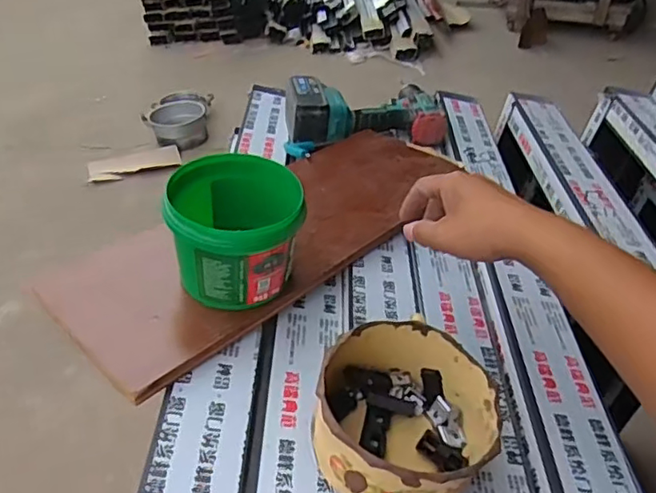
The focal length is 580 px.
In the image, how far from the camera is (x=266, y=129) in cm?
90.6

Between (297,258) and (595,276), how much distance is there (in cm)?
31.5

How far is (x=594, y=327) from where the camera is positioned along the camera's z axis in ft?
1.358

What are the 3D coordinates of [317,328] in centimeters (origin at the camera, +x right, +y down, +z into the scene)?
(-1.1, 8.7, 61.4)

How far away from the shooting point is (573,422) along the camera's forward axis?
0.527 metres

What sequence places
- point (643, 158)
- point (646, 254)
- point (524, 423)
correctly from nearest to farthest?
point (524, 423), point (646, 254), point (643, 158)

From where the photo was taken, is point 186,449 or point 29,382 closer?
point 186,449

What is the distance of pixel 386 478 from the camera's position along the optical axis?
0.404m

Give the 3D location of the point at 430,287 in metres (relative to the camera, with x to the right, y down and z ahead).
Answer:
(0.117, 0.047, 0.663)

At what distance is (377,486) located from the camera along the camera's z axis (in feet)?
1.348

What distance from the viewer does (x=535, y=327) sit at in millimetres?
616

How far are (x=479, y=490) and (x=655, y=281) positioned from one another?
224 millimetres

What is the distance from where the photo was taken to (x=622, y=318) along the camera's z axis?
0.392 metres

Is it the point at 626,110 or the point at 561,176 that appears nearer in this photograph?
the point at 561,176

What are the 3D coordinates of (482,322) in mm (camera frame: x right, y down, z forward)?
(170, 84, 637)

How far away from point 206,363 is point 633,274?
365 millimetres

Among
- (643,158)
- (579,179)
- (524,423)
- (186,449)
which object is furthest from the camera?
(643,158)

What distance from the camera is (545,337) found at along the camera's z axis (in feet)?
1.995

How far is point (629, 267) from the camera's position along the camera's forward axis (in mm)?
397

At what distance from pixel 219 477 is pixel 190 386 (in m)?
0.091

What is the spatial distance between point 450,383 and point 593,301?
0.500ft

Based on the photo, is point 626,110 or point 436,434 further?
point 626,110

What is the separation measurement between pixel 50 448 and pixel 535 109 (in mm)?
1838
